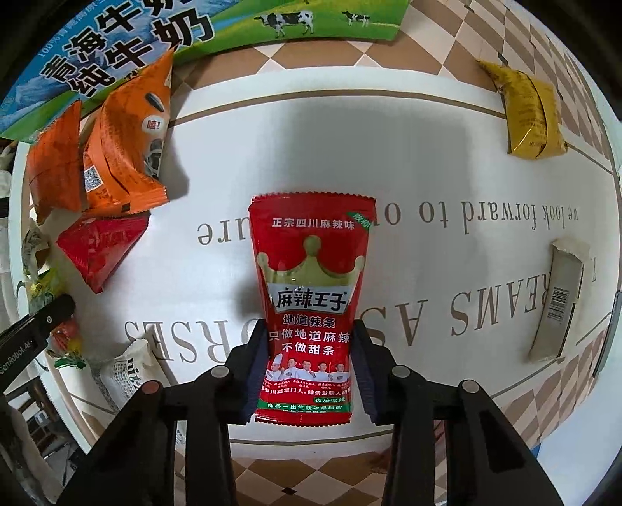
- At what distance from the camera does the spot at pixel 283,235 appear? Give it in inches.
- Approximately 4.1 in.
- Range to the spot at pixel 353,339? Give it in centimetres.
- Approximately 11.0 cm.
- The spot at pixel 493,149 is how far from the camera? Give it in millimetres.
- Approximately 118 mm.
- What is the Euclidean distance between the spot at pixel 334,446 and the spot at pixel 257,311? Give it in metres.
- Approximately 0.125 m.
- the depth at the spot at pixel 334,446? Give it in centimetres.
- Approximately 14.6 cm.
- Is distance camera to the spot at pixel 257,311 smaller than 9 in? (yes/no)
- Yes.
